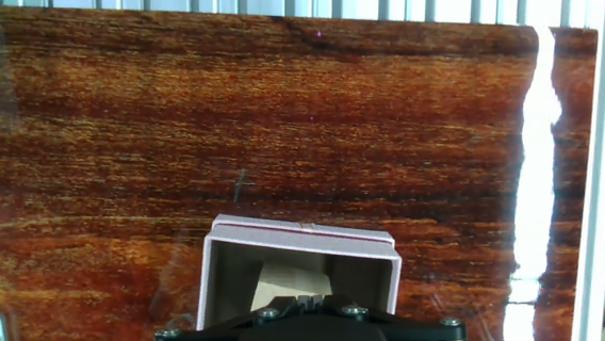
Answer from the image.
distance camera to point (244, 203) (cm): 42.7
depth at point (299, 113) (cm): 42.1
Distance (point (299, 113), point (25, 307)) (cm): 29.8
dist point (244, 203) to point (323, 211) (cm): 7.1
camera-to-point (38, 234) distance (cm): 42.5
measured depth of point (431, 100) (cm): 42.3
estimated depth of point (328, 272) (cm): 42.8
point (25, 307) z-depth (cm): 43.0
